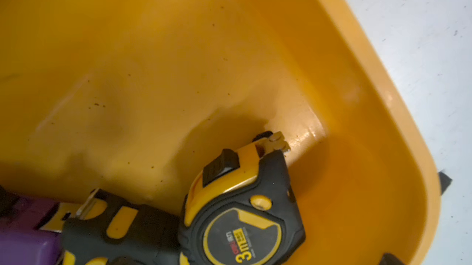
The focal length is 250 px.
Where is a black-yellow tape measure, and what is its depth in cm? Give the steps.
Position in the image: (241, 231)
Endpoints: (181, 219), (295, 199)
Size in the image = sqrt((295 - 181)**2 + (219 - 199)**2) = 116 px
Actual size ~ 5.5 cm
Depth = focal length * actual size / size in the image = 250 * 5.5 / 116 = 11.9 cm
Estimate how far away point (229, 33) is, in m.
0.123
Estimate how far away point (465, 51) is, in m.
0.141
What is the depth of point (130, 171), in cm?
14.1
